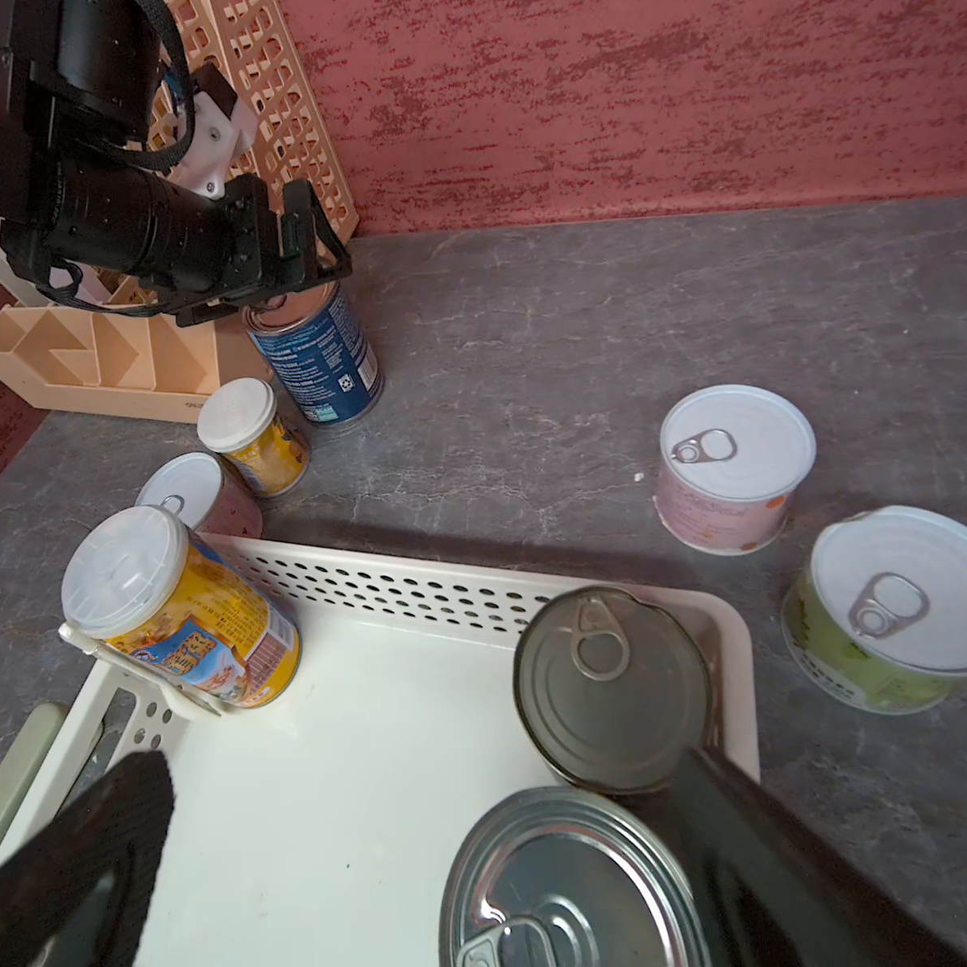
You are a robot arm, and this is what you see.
the dark can at (305, 330) forward separation from the fingertips along the gripper's pointing direction: 35.1 centimetres
range to the white perforated basket at (333, 790) from gripper tips: 26.4 centimetres
end effector lateral offset to the dark can at (305, 330): Left: 8.4 centimetres
